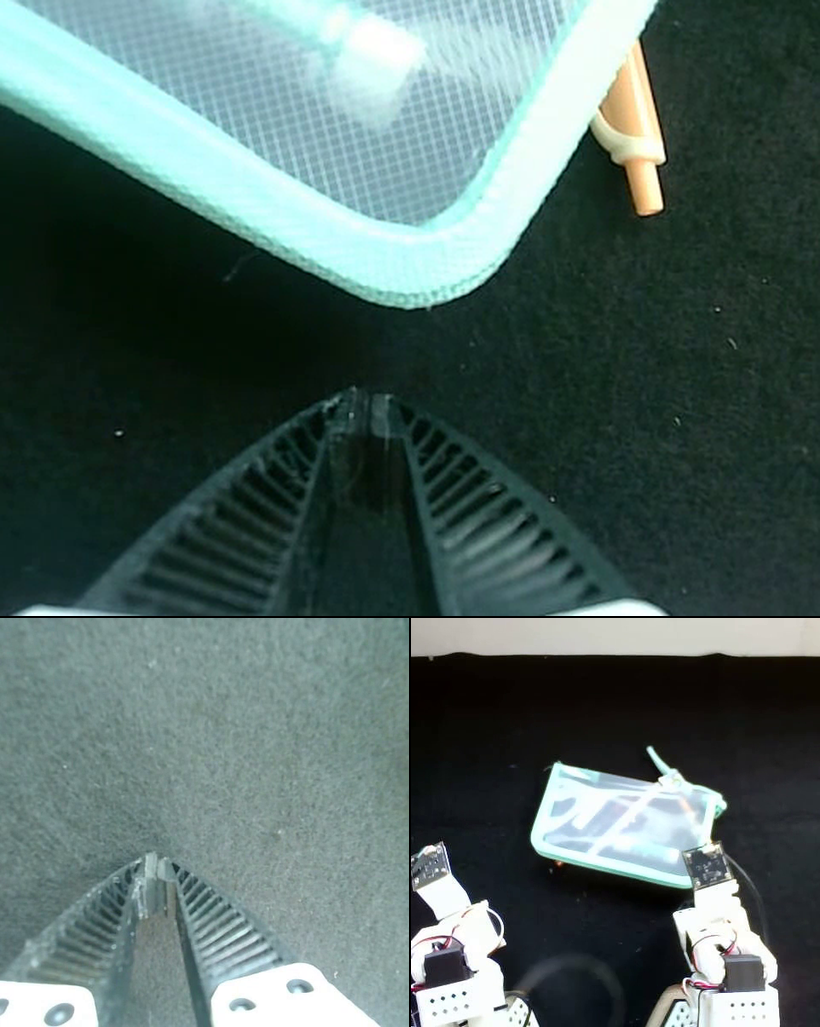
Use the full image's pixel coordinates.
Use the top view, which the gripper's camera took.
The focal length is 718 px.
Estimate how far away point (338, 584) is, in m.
0.154
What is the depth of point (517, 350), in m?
0.163
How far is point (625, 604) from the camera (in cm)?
8.2
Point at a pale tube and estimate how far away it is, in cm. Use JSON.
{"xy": [315, 24], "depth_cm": 16.3}
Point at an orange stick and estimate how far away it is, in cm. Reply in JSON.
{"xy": [639, 145], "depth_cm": 16.1}
